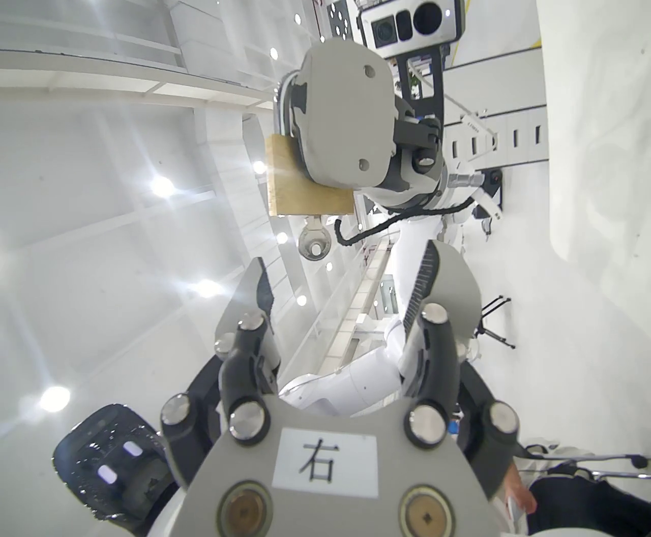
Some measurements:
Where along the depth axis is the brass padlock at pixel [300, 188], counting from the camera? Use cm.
13.9 cm
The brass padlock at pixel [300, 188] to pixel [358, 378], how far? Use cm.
41.6 cm
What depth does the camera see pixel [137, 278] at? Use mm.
2744 mm
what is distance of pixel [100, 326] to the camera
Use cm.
233.6 cm
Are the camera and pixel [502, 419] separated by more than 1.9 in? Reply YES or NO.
YES
